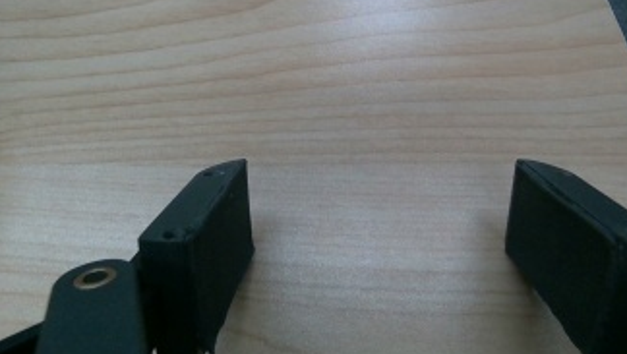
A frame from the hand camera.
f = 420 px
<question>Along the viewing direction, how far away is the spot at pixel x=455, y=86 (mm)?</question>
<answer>127 mm from the camera.</answer>
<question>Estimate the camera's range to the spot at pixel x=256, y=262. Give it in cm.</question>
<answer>It's roughly 10.6 cm from the lens.</answer>
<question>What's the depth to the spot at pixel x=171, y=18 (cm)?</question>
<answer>I'd estimate 15.0 cm.</answer>
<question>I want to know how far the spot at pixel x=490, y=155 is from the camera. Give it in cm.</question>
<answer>I'd say 11.5 cm.</answer>
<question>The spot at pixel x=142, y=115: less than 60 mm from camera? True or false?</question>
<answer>false</answer>
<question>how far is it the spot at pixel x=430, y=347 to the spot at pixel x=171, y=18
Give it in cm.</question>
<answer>Close to 13.3 cm.</answer>
